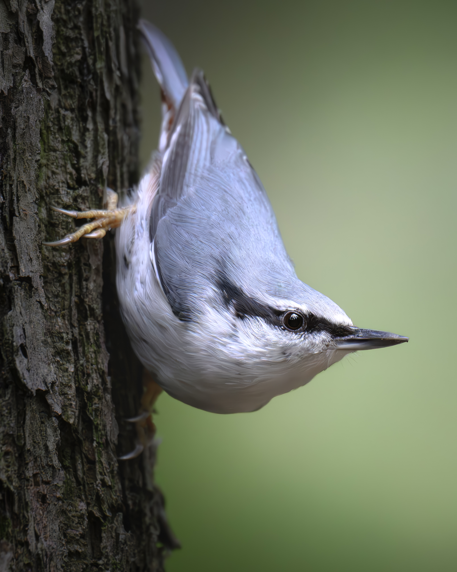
<question>Camera-to-spot at <67, 243> range? (Unit: inches) Digits only.</question>
<answer>5.6</answer>
<question>Which object, the spot at <10, 276> or the spot at <218, 207>, has more distance to the camera?</question>
<answer>spot at <218, 207></answer>
<question>what's the real distance the spot at <218, 207> to the bird at pixel <214, 265>
(Unit: inches) Digits only.</question>
<answer>0.9</answer>
<question>Report the depth value at the bird. (Unit: inches) Digits only.</question>
<answer>5.7</answer>
